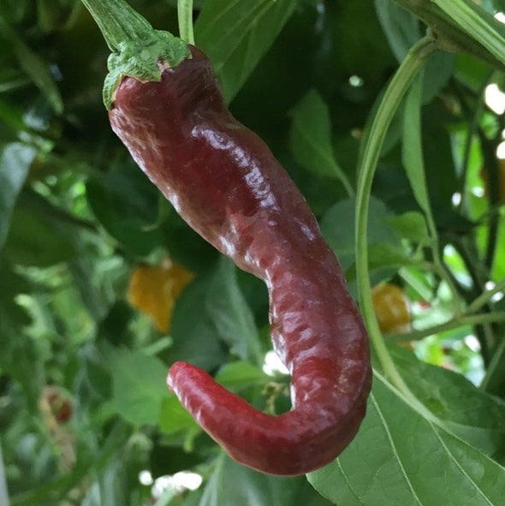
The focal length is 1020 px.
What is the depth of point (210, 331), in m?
0.500
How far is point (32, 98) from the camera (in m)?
0.520
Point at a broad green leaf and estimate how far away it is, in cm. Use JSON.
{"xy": [233, 313], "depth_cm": 46.5}
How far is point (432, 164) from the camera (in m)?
0.497
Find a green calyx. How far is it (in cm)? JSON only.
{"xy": [143, 61], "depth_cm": 26.5}
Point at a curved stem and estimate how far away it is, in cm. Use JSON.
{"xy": [364, 193], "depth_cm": 32.2}
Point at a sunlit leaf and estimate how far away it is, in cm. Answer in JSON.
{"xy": [315, 138], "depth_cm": 43.4}
